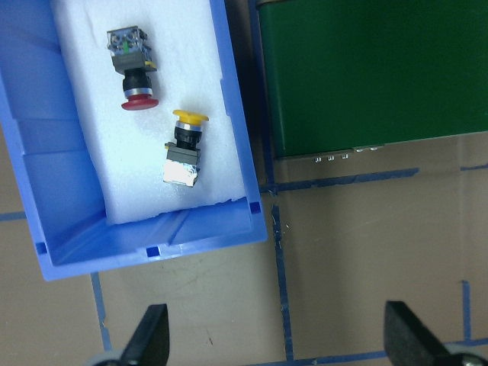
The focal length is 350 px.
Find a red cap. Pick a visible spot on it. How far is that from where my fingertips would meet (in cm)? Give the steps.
Where the fingertips would meet: at (273, 311), depth ≈ 16.0 cm
Red cap: at (138, 102), depth ≈ 36.0 cm
Ahead = object depth - fingertip depth = 36.0 - 16.0 = 20.0 cm
Right of the fingertips ≈ -12.2 cm
Down from the fingertips ≈ -14.1 cm
Distance = sqrt(ahead^2 + right^2 + down^2) = sqrt(20.0^2 + (-12.2)^2 + (-14.1)^2) = 27.3 cm
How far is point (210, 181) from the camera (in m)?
0.409
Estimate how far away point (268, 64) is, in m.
0.360
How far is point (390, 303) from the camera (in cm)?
14.3
